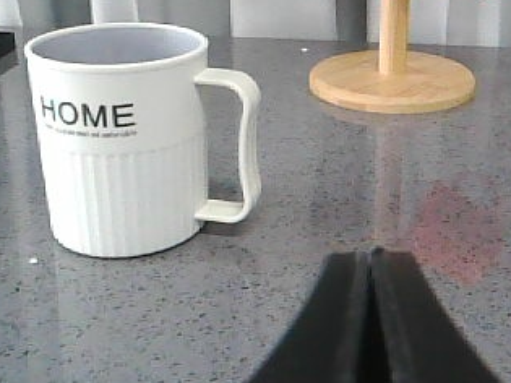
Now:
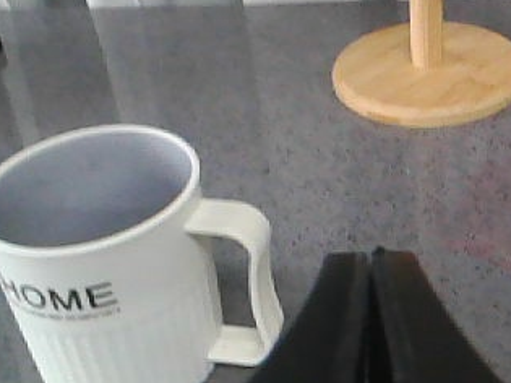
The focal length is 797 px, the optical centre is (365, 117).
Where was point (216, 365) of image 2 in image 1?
[201, 226]
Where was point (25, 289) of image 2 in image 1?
[62, 106]
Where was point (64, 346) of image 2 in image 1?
[84, 168]
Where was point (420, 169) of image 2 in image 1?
[382, 136]
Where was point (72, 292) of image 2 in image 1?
[101, 109]
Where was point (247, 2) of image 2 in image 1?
[236, 35]
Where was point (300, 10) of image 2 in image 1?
[284, 41]
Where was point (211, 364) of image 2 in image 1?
[197, 223]
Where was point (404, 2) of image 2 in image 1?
[375, 42]
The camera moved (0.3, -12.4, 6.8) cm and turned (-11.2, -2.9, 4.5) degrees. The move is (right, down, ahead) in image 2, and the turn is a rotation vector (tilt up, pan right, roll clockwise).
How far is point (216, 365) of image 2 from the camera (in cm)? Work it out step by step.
Match in image 1: (201, 226)
Lens distortion: small
Corrected for the turn = (201, 226) rotated by (11.2, 2.9, -4.5) degrees = (247, 80)
Parallax in y = 80 - 365 = -285 px
Pixels from centre = 80 - 117 = -37 px
Depth = (focal length * move down - pixels from centre * move ahead) / parallax = (797 * (-12.4) - (-37) * 6.8) / (-285) = (-9882.8 - (-251.6)) / (-285) = -9631.2 / (-285) = 33.8 cm
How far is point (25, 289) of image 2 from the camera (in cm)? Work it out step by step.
Match in image 1: (62, 106)
Lens distortion: small
Corrected for the turn = (62, 106) rotated by (11.2, 2.9, -4.5) degrees = (96, -28)
Parallax in y = -28 - 289 = -317 px
Pixels from centre = -28 - 117 = -145 px
Depth = (focal length * move down - pixels from centre * move ahead) / parallax = (797 * (-12.4) - (-145) * 6.8) / (-317) = (-9882.8 - (-986)) / (-317) = -8896.8 / (-317) = 28.1 cm
